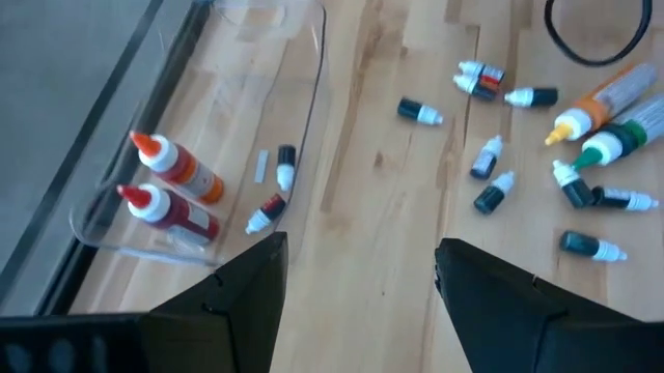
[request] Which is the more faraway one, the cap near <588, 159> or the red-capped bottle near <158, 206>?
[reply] the cap
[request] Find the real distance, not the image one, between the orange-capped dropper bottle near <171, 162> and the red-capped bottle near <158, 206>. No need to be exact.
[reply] 4 centimeters
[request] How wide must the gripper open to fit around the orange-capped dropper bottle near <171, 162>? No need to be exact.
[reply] 3 centimeters
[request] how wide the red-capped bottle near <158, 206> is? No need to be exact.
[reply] 3 centimeters
